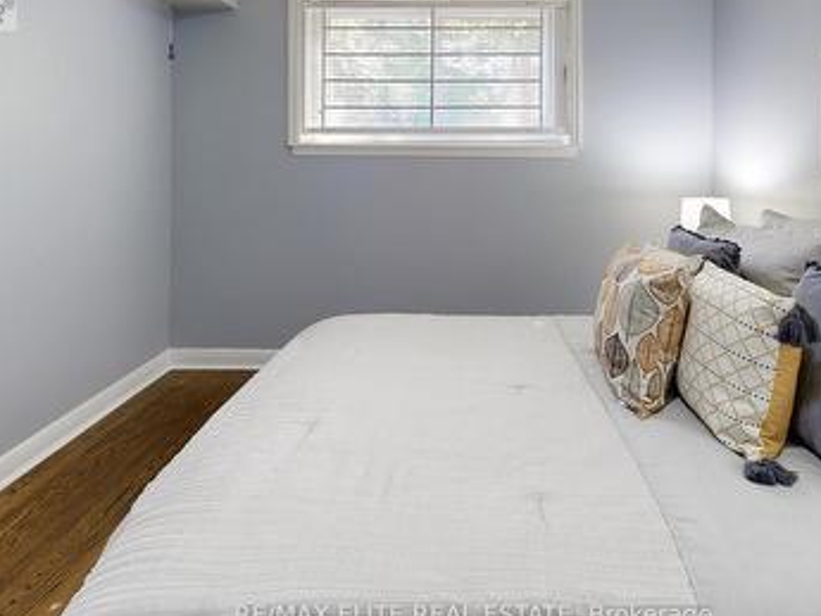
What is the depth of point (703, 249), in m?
2.104
